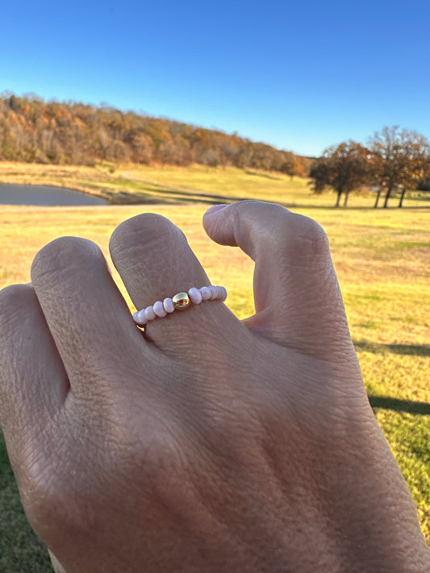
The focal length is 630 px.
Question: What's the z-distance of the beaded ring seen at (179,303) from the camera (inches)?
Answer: 5.4 in.

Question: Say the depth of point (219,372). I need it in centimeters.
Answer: 13.6 cm.

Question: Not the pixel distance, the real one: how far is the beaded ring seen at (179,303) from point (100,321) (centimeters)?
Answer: 1.7 cm.

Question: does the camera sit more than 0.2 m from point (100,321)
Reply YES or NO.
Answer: NO.

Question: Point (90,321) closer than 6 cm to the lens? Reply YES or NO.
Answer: NO.

